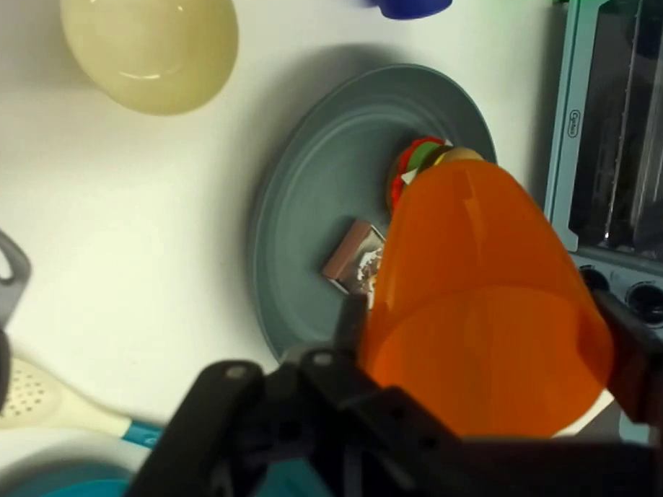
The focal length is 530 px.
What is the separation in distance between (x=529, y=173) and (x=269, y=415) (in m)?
0.483

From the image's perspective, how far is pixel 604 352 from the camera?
0.455 ft

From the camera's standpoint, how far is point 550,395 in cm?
16.2

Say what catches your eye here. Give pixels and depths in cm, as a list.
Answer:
- orange cup (473, 242): 15.7 cm
- cream bowl (151, 47): 27.0 cm
- grey plate (299, 205): 35.9 cm

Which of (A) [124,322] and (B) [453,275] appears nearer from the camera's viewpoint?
(B) [453,275]

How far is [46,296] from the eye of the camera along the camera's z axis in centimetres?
28.6

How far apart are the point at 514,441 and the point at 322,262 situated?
292 mm

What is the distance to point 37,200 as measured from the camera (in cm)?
27.3

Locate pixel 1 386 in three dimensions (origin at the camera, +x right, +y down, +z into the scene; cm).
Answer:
(-11.6, 4.9, 19.8)

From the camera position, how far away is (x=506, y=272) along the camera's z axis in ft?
0.473

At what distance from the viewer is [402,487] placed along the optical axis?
0.080 m

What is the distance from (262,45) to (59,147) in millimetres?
129

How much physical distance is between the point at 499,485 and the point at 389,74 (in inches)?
12.50

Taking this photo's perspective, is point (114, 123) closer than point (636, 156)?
Yes

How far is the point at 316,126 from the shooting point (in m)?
0.342

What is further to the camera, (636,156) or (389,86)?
(636,156)

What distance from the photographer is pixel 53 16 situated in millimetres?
259

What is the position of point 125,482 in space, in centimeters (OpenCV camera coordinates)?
(-11.8, 13.5, 31.4)
